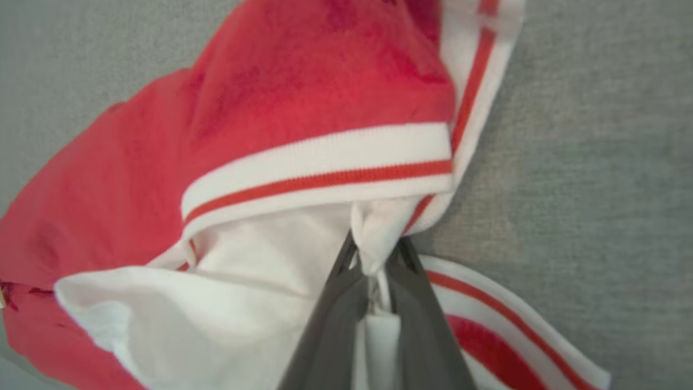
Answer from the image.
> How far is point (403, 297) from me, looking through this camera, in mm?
70
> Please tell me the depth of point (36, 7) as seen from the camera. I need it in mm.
208
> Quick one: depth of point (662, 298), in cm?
7.0
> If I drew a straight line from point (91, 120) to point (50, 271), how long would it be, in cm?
9.1
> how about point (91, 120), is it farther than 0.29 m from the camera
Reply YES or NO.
NO
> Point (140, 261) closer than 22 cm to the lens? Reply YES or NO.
YES
